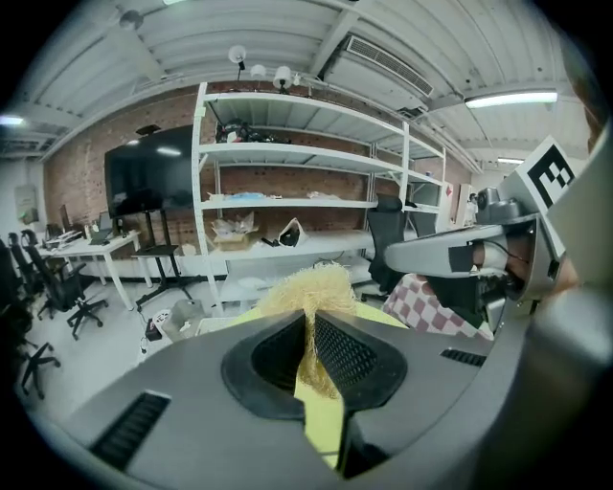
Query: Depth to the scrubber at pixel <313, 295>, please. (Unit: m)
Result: Its depth is about 0.107 m.
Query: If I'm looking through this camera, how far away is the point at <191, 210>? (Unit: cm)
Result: 145.7 cm.
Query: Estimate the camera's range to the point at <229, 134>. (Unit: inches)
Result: Somewhere near 34.1 in.
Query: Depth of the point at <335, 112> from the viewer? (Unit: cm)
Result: 104.1 cm from the camera.
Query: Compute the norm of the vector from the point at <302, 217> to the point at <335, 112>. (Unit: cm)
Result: Just about 125.9 cm.
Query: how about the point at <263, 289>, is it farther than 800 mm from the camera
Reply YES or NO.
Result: YES.
